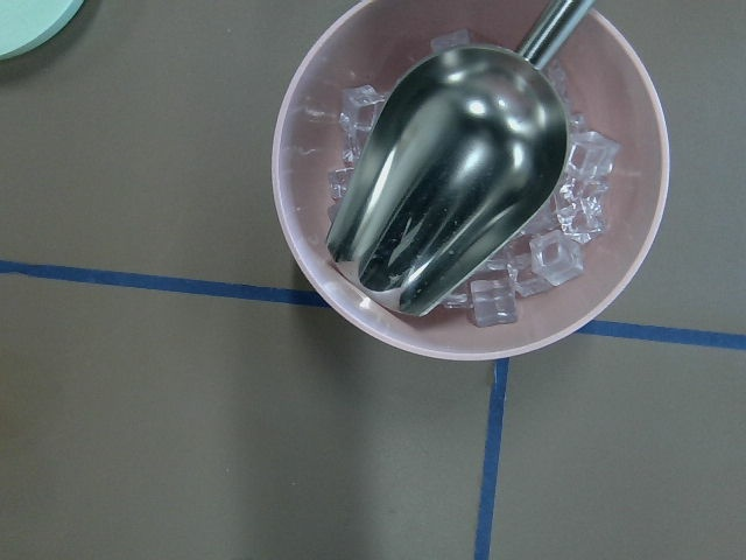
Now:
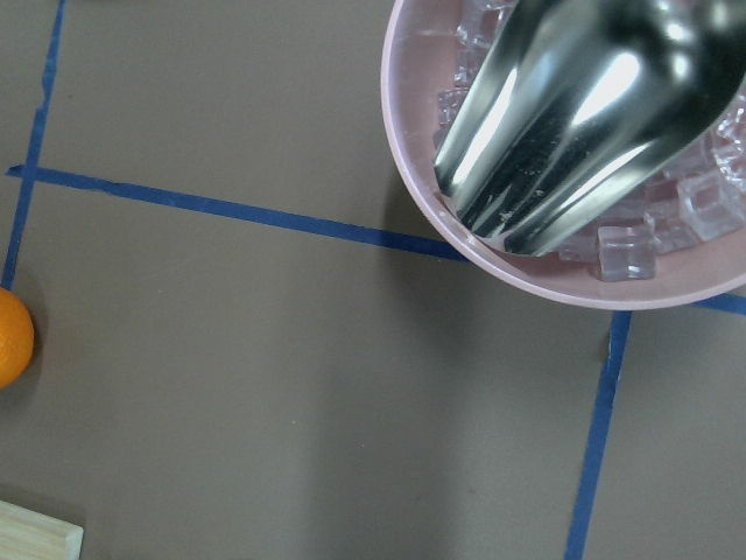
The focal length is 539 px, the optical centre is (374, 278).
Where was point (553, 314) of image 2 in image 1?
hidden
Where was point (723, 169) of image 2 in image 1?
[565, 227]
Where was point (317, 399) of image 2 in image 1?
[247, 447]
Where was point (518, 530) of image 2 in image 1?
[434, 539]
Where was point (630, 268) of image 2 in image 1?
[498, 314]
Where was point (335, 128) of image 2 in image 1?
[241, 200]
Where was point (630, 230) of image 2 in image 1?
[496, 282]
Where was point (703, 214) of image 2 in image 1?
[552, 266]
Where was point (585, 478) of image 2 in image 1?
[486, 487]
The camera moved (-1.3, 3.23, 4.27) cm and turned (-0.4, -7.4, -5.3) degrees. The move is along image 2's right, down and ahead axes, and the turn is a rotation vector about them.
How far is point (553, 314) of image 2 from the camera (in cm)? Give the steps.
In image 1: hidden, so can't triangulate
Depth ≈ 31.9 cm
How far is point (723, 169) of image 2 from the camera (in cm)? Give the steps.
In image 1: (565, 227)
Lens distortion: small
Without the rotation = (565, 227) rotated by (0.4, 7.4, 5.3) degrees = (652, 242)
Disparity in y = 242 - 169 = 73 px
Pixels from centre = 242 - 278 = -36 px
Depth = (focal length · move down - pixels from centre · move ahead) / disparity = (539 · 3.23 - (-36) · 4.27) / 73 = (1740.97 - (-153.72)) / 73 = 1894.69 / 73 = 26.0 cm
